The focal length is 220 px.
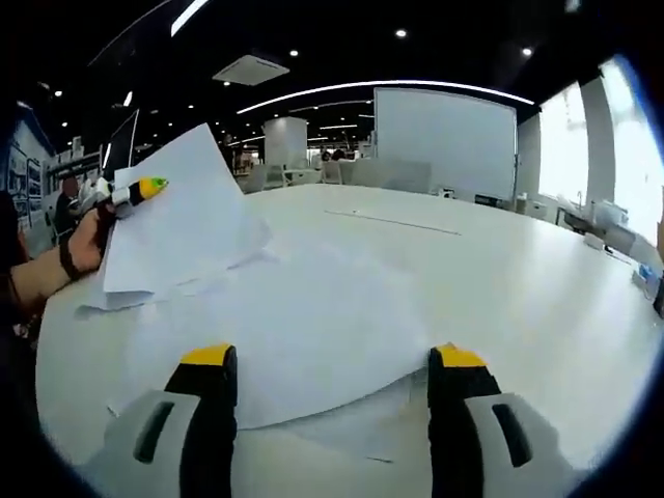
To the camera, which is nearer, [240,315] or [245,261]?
[240,315]

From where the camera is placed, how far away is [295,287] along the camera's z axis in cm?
19.3

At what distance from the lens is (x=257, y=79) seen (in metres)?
2.63

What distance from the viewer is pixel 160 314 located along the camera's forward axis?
0.14m

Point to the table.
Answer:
(540, 291)

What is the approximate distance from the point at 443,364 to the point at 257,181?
8.062 feet

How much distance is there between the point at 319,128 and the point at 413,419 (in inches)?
221.84

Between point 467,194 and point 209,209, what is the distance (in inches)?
50.76

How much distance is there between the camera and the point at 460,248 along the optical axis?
0.29m

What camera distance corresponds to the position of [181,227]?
9.27 inches

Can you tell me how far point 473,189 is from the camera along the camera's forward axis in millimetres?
1048

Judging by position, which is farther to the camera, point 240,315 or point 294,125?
point 294,125

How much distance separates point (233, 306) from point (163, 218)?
0.637ft

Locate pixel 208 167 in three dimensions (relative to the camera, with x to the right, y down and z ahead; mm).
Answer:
(-196, -133, 285)

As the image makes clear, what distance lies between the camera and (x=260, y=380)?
0.10 metres

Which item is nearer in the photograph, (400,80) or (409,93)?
(409,93)

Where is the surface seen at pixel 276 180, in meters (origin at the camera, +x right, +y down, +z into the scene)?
(-0.898, -1.158, 3.297)

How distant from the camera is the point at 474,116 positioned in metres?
0.88
